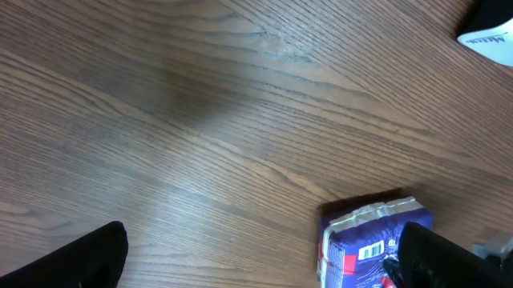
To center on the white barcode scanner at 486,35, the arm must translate right.
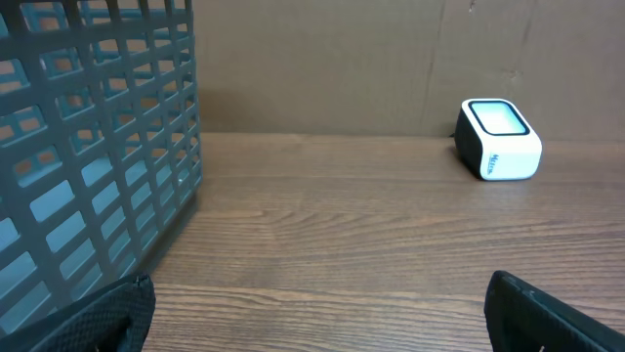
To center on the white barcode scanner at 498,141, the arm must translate right.
